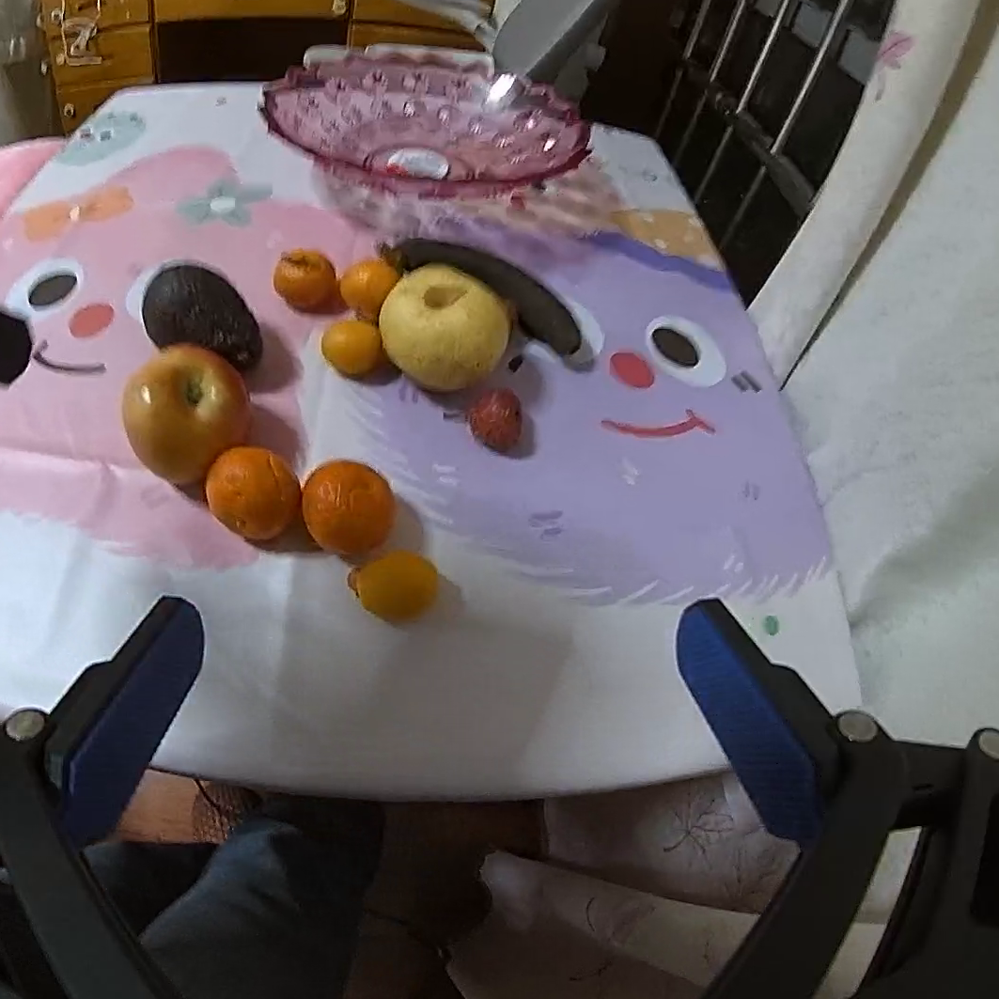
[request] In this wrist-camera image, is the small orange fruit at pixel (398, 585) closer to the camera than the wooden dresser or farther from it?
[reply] closer
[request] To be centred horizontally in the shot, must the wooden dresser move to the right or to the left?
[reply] right
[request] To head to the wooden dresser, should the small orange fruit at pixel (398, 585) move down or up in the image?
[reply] up
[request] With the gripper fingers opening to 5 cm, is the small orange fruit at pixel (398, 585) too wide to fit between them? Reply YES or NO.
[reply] NO
